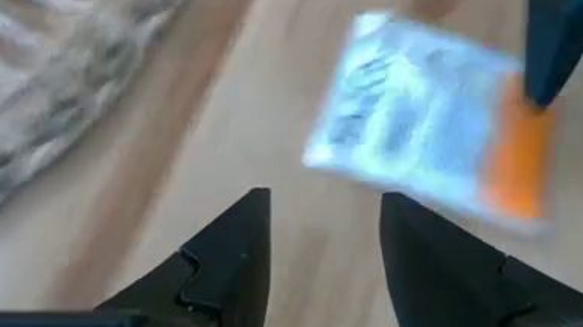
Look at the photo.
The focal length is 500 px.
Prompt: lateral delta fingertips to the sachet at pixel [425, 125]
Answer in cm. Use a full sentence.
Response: The lateral shift required before the jaws line up with the sachet at pixel [425, 125] is 3.8 centimeters to the right.

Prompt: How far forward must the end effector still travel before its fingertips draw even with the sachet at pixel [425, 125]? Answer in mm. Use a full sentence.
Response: Projected onto the approach axis, the distance from the fingertips to the sachet at pixel [425, 125] comes to 72 millimeters.

